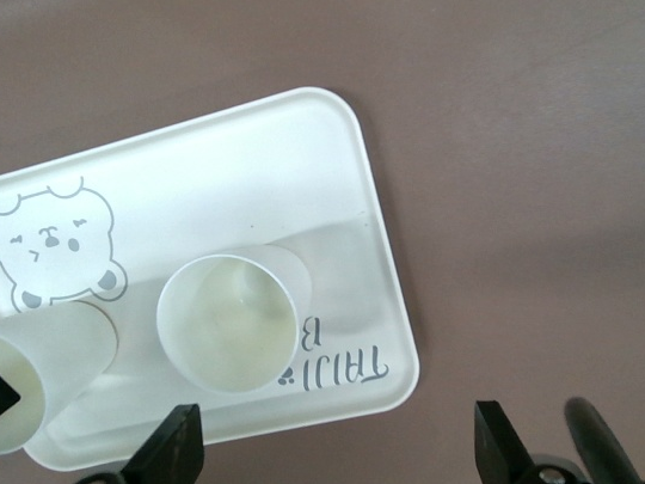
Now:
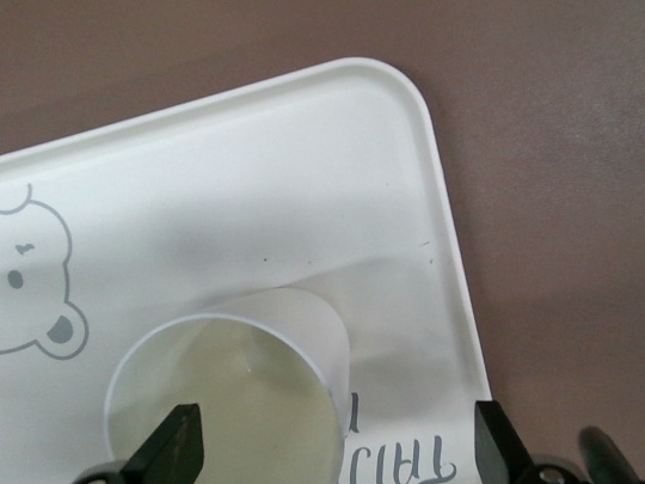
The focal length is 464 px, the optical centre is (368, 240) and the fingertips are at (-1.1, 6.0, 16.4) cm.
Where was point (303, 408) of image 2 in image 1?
[281, 327]
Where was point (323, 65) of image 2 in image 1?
[285, 92]
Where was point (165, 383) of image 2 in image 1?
[188, 313]
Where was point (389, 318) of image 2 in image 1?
[338, 264]
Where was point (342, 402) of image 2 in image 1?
[308, 324]
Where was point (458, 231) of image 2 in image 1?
[381, 205]
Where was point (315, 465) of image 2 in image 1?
[291, 368]
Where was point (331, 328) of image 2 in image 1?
[299, 273]
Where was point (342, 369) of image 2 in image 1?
[307, 302]
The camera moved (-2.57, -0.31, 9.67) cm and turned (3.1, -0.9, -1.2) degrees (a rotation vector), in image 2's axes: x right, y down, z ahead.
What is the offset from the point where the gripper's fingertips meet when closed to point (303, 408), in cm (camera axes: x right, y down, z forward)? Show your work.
In image 1: (281, 327)
Lens distortion: small
Without the rotation = (281, 327) rotated by (-3.1, 0.9, 1.2) degrees = (285, 351)
Shift in y = 351 − 408 = -57 px
Pixels from centre = 351 − 240 = 111 px
Depth = (focal length × move down − pixels from centre × move ahead) ÷ shift = (464 × (-0.31) − 111 × 9.67) ÷ (-57) = (-143.84 − 1073.37) ÷ (-57) = -1217.21 ÷ (-57) = 21.4 cm
Right of the camera = (x − centre x) × depth ÷ focal length = (303 − 368) × 21.4 ÷ 464 = -3.0 cm
Down from the camera = (y − centre y) × depth ÷ focal length = (408 − 240) × 21.4 ÷ 464 = 7.7 cm
From the fingertips = (right, down, depth) − fingertips = (-3.0, 7.7, 21.4) − (-1.1, 6.0, 16.4) = (-1.9, 1.7, 5.0) cm
If I closed now, would that point be between the fingertips? no
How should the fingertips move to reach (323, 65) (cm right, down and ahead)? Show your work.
In image 1: (285, 92)
Lens distortion: small
Without the rotation = (285, 92) rotated by (-3.1, 0.9, 1.2) degrees = (297, 118)
Shift in y = 118 − 65 = 53 px
Pixels from centre = 118 − 240 = -122 px
Depth = (focal length × move down − pixels from centre × move ahead) ÷ shift = (464 × (-0.31) − (-122) × 9.67) ÷ 53 = (-143.84 − (-1179.74)) ÷ 53 = 1035.9 ÷ 53 = 19.5 cm
Right of the camera = (x − centre x) × depth ÷ focal length = (323 − 368) × 19.5 ÷ 464 = -1.9 cm
Down from the camera = (y − centre y) × depth ÷ focal length = (65 − 240) × 19.5 ÷ 464 = -7.4 cm
From the fingertips = (right, down, depth) − fingertips = (-1.9, -7.4, 19.5) − (-1.1, 6.0, 16.4) = (-0.8, -13.4, 3.1) cm
If I closed now, would that point be between the fingertips? no
